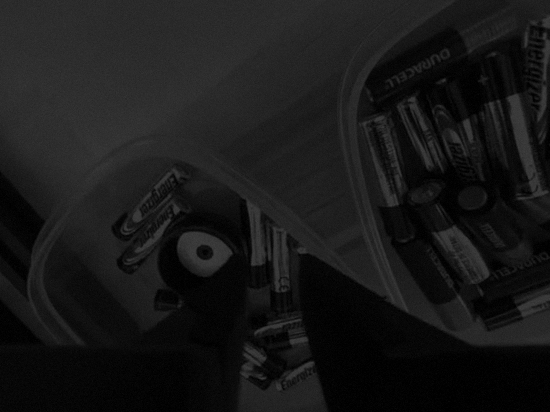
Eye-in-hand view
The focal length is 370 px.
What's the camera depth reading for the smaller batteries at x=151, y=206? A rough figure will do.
17cm
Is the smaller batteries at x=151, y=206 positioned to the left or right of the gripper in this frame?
left
